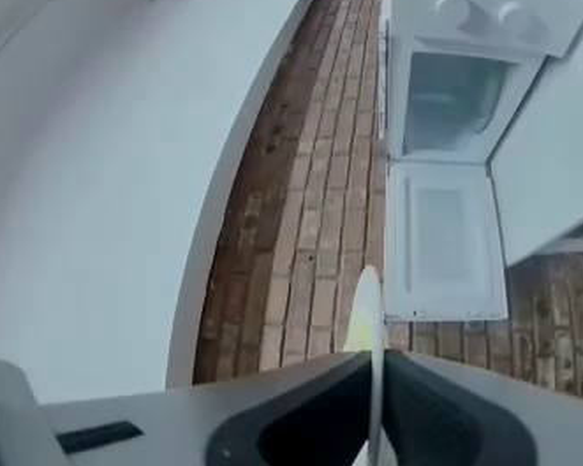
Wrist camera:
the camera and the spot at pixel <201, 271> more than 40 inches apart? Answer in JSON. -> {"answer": false}
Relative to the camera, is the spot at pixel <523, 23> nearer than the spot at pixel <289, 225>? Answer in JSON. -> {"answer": true}
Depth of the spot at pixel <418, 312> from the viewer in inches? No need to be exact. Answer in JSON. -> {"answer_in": 17}
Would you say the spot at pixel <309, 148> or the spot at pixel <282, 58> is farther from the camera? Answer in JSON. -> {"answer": "spot at pixel <282, 58>"}
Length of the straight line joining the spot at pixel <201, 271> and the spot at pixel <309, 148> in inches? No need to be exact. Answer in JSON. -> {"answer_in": 18}
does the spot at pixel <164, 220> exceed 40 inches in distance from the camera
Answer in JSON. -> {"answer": false}
